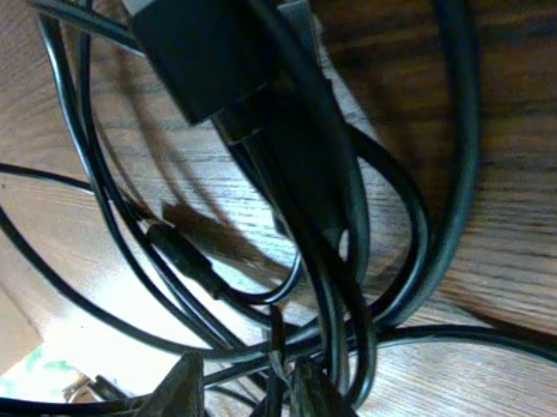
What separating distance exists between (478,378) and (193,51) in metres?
0.092

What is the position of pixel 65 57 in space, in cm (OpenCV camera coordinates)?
(-6.2, -4.4, 12.9)

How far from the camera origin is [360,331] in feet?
0.300

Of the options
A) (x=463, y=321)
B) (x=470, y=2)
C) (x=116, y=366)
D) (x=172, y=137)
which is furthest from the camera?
(x=116, y=366)

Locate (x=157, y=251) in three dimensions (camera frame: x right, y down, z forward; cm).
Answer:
(-4.3, 1.5, 15.9)

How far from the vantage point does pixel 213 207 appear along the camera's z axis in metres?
0.135

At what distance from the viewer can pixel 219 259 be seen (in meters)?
0.154

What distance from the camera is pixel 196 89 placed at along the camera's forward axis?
6.7 centimetres

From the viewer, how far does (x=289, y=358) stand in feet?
0.387

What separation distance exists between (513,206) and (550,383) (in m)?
0.042

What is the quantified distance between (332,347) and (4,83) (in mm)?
179

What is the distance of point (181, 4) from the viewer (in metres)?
0.062

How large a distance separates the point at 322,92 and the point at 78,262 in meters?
0.266

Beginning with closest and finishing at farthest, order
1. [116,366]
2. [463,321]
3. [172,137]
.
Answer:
1. [463,321]
2. [172,137]
3. [116,366]

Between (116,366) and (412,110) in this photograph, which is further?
(116,366)

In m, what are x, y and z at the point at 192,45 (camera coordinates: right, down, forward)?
(-0.012, -0.023, 0.064)

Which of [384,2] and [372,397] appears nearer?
[384,2]

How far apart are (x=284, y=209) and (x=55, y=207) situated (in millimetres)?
210

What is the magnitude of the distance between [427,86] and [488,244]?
3.0 cm

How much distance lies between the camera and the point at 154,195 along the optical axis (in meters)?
0.157

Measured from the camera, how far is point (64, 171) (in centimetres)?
20.4

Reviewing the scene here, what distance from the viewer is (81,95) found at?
13.5cm

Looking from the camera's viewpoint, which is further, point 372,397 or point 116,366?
point 116,366
